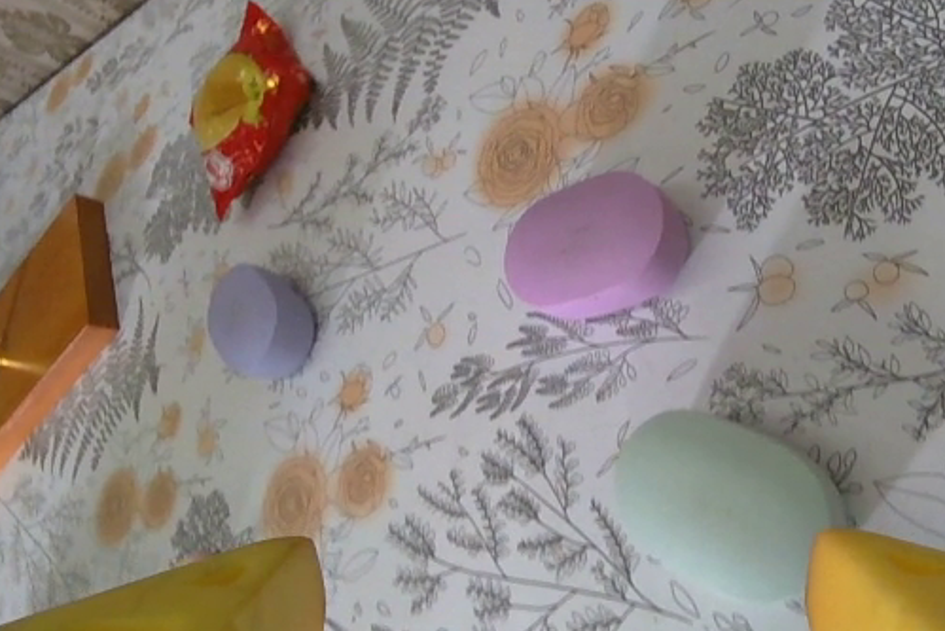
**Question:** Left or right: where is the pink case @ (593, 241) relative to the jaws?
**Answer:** right

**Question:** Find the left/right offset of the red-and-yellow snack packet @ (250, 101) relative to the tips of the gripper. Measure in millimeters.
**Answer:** 156 left

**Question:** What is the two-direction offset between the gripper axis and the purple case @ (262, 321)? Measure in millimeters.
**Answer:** 125 left and 74 down

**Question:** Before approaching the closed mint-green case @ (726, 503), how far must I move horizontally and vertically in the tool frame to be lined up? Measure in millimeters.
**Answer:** 41 right and 52 down

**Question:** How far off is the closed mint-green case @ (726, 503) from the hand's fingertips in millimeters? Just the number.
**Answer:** 98

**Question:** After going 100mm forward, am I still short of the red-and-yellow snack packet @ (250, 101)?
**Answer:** Yes.

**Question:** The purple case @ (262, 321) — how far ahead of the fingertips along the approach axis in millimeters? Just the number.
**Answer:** 211

